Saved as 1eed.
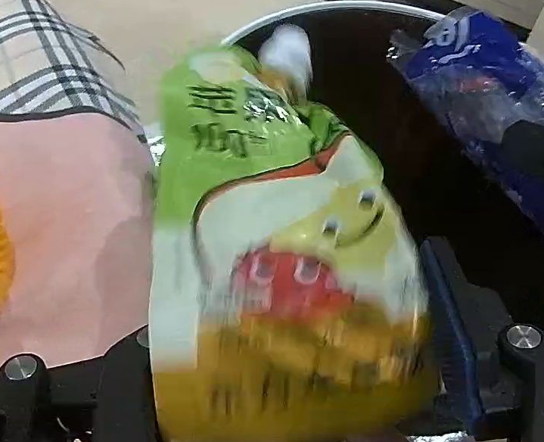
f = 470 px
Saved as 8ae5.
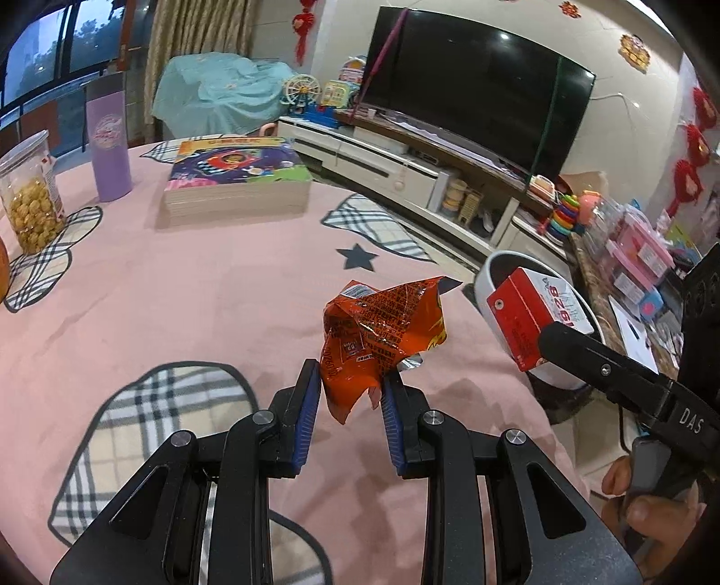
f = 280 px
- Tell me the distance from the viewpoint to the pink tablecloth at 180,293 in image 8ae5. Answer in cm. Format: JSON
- {"estimate_cm": 20.4}
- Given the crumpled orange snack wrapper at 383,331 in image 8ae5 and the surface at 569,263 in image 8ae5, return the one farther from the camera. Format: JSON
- {"estimate": "surface at 569,263 in image 8ae5"}
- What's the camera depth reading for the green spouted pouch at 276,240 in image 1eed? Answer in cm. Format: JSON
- {"estimate_cm": 9.1}
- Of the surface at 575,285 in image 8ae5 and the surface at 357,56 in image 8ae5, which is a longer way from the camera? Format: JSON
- {"estimate": "surface at 357,56 in image 8ae5"}
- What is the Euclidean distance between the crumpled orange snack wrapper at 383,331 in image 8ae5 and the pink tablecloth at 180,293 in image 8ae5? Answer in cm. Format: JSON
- {"estimate_cm": 18.6}
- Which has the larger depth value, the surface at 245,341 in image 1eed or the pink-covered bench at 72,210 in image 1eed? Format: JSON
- {"estimate": "pink-covered bench at 72,210 in image 1eed"}
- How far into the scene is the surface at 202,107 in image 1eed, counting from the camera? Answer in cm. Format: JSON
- {"estimate_cm": 11.6}
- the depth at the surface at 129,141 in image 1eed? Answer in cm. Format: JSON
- {"estimate_cm": 21.2}
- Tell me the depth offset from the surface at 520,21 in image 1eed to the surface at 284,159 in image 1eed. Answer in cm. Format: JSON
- {"estimate_cm": -84.4}
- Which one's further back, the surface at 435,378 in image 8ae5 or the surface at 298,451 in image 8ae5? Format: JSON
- {"estimate": "surface at 435,378 in image 8ae5"}
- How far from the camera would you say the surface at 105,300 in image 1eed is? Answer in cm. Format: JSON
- {"estimate_cm": 16.4}
